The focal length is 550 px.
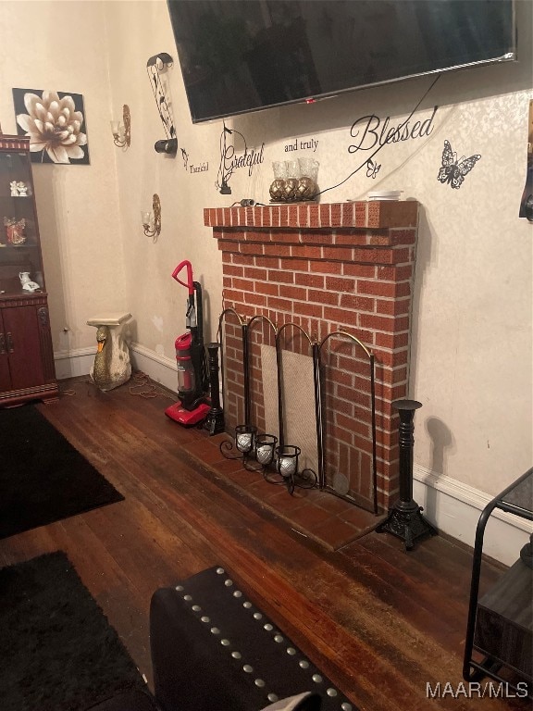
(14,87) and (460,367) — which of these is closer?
(460,367)

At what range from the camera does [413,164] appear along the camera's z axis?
2105 millimetres

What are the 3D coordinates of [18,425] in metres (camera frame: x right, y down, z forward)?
(-1.56, 0.44, 3.44)

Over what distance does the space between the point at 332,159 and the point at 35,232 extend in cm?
237

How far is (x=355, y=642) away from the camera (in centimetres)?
169

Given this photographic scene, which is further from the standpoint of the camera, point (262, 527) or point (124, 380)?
point (124, 380)

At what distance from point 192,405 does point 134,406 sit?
1.78 feet

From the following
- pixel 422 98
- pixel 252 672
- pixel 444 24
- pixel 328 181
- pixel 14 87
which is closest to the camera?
pixel 252 672

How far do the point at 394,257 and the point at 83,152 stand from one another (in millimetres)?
3072

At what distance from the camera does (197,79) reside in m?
2.87

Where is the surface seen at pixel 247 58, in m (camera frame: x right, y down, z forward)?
(-0.09, -1.35, 2.49)

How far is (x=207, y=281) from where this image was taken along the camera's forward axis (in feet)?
11.3

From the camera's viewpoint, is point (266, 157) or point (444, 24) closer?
point (444, 24)

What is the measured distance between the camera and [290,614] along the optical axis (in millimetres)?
1813

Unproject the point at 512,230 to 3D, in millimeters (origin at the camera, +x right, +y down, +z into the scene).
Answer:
(822, -419, 1828)

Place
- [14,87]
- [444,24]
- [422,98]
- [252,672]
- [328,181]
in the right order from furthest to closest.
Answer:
[14,87]
[328,181]
[422,98]
[444,24]
[252,672]

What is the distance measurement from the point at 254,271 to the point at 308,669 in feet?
7.31

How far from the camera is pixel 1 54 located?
3773 millimetres

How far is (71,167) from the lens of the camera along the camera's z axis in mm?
4176

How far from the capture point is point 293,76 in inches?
90.9

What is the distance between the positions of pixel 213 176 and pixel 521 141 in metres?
1.91

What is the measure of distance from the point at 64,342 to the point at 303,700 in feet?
13.6

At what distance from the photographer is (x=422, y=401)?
88.4 inches
